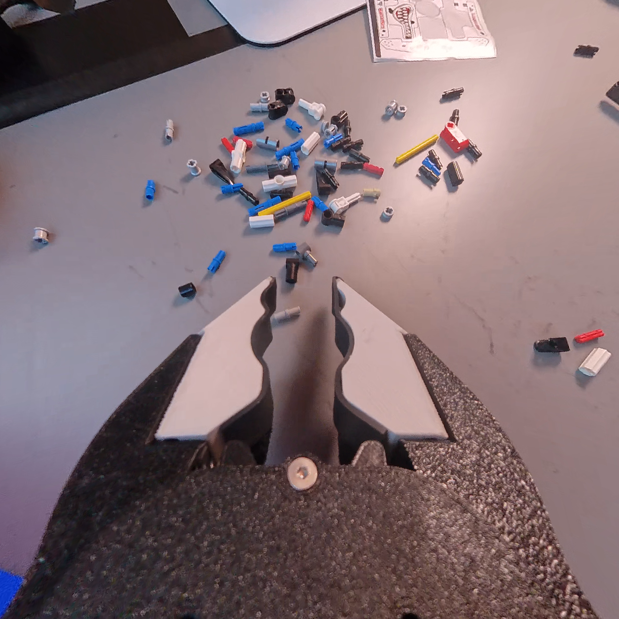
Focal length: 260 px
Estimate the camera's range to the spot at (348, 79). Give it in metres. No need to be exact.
0.22
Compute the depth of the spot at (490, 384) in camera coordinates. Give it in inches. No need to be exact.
6
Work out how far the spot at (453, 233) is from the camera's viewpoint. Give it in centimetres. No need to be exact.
18
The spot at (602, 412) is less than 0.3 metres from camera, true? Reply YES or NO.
YES.
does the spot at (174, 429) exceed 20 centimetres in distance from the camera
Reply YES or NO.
NO.
